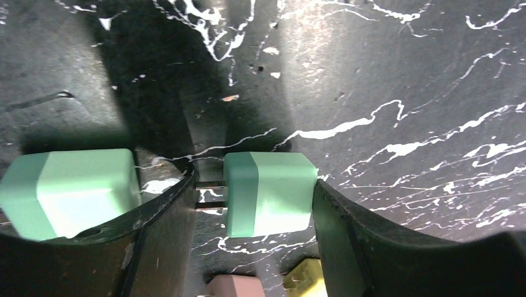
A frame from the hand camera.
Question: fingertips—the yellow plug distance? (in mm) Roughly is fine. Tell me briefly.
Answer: Distance from the fingertips to the yellow plug: 145 mm.

